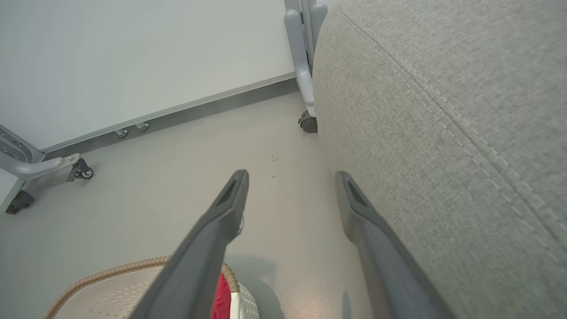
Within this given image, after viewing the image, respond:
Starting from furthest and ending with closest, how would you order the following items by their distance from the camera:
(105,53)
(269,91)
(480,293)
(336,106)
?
(269,91), (105,53), (336,106), (480,293)

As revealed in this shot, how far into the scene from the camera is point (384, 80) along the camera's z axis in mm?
163

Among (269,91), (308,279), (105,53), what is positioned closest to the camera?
(308,279)

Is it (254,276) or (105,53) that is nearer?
(254,276)

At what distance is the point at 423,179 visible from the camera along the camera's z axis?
0.409ft

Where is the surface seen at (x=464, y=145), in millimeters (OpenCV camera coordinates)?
(92, -7, 109)

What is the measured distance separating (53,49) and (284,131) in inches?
24.17

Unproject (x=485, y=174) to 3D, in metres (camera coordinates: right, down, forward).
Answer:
(0.094, 0.008, 0.099)

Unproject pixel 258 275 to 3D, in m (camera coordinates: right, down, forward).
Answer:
(-0.045, 0.216, 0.398)

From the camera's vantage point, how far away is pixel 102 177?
679 mm

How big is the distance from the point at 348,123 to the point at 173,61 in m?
0.56

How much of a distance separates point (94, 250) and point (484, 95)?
29.50 inches

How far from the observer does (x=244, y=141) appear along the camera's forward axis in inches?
24.44

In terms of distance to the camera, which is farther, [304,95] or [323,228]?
[304,95]

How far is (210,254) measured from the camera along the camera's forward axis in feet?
0.23

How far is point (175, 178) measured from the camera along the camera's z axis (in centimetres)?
59.9

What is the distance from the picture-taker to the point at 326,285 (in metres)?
0.36

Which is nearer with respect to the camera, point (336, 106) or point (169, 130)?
point (336, 106)

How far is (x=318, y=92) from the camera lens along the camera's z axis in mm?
300

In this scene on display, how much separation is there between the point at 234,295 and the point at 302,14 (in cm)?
60.2

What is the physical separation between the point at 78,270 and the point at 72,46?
0.55m

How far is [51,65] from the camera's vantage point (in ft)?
1.75

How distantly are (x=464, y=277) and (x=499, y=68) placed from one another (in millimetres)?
109
